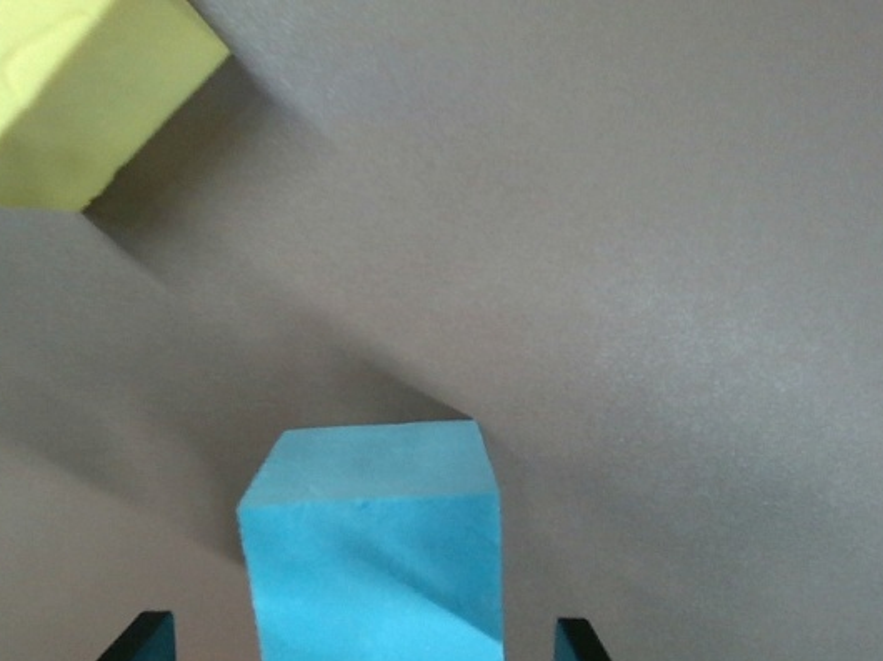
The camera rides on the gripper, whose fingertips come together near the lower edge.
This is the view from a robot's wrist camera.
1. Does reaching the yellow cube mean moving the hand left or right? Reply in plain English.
Hmm, left.
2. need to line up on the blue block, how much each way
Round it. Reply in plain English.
I'd say 0cm right and 4cm up.
